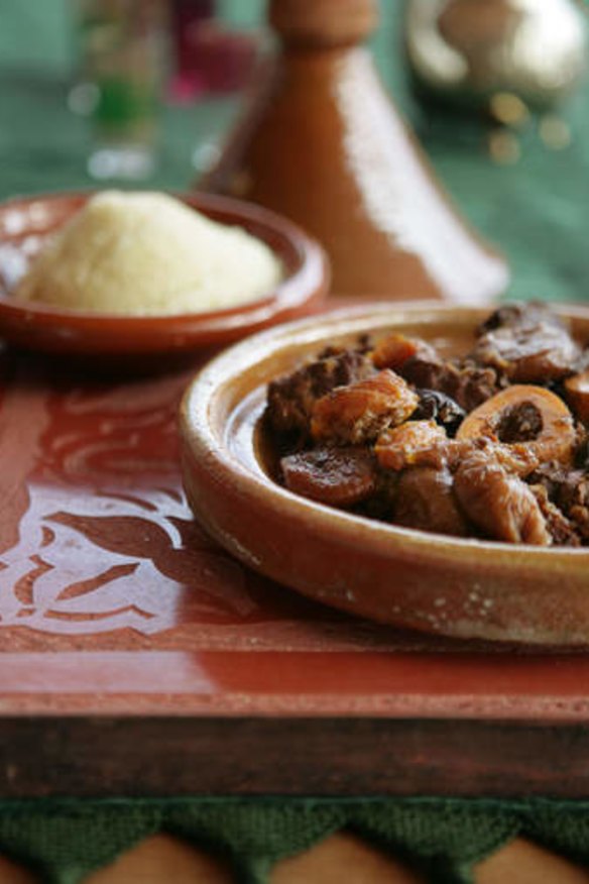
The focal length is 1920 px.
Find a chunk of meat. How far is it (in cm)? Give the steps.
Position in the image: (525, 424)
Opposite edges: (471, 413), (576, 435)
Size in the image = sqrt((576 - 471)^2 + (435 - 413)^2) = 107 px
Real size: about 4.7 cm
Distance = focal length * real size / size in the image = 1920 * 4.7 / 107 = 84.3 cm
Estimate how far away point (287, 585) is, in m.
0.78
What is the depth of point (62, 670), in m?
0.75
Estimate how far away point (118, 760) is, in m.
0.74
